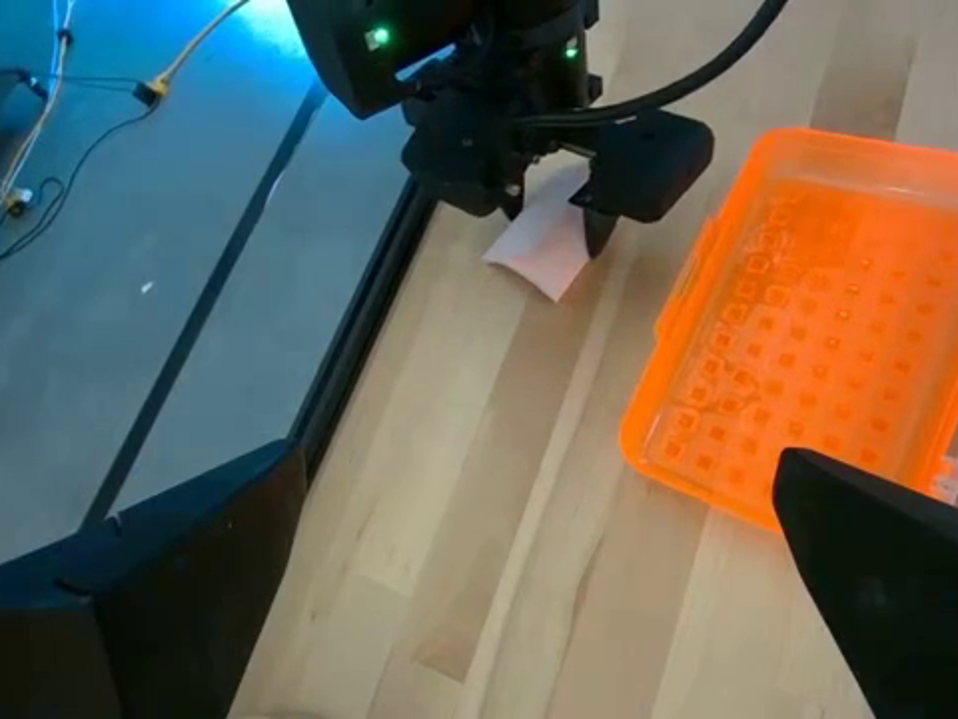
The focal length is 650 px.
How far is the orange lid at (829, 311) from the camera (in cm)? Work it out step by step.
True span ≈ 21.7 cm
Endpoints: (755, 522), (889, 143)
Apparent span = √((889 − 755)² + (522 − 143)²) = 402 px
Distance = focal length × true span ÷ apparent span = 650 × 21.7 ÷ 402 = 35.1 cm
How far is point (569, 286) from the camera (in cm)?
41.5
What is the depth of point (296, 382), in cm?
141.8
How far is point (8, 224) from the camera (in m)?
2.066
